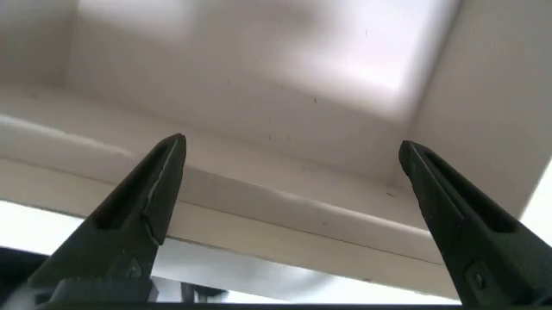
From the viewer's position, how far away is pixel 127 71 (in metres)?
0.248

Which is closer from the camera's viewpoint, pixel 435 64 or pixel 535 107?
pixel 535 107

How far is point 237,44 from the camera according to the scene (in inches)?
10.02

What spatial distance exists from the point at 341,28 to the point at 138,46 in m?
0.182

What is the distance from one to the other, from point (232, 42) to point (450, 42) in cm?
19.8

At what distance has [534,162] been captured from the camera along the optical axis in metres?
0.159

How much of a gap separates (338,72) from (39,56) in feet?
0.805

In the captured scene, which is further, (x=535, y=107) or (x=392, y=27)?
(x=392, y=27)

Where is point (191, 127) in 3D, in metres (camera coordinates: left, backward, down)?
(0.072, -0.246, -0.023)

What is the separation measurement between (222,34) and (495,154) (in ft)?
0.753

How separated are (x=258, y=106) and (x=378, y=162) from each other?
0.439 feet

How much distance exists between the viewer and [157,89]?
10.01 inches

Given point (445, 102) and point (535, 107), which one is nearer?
point (535, 107)

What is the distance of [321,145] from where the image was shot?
0.921 feet

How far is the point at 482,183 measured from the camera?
0.187 m

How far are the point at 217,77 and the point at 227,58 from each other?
0.063 feet

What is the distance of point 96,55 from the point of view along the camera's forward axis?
0.794 feet

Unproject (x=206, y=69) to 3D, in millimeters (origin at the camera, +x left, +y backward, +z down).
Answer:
(62, -256, -78)

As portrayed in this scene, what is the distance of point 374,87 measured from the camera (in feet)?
0.900

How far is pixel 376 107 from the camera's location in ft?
0.913

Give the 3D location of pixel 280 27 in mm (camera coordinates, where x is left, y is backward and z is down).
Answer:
(-5, -255, -116)
